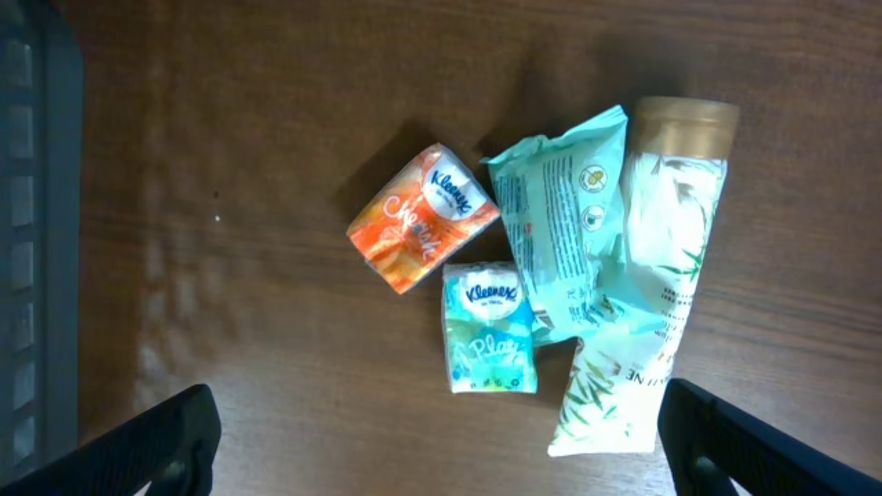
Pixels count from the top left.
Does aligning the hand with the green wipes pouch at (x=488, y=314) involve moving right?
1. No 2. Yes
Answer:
2.
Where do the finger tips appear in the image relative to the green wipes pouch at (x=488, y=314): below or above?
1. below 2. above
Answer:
1.
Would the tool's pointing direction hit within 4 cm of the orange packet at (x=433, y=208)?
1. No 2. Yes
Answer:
2.
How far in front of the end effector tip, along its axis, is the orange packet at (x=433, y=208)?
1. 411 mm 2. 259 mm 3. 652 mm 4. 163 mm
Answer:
4.
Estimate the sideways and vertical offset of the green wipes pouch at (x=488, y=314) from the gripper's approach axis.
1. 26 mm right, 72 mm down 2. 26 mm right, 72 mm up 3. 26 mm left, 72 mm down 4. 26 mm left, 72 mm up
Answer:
1.
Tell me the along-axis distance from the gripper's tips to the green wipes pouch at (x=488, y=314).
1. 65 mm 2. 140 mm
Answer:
2.
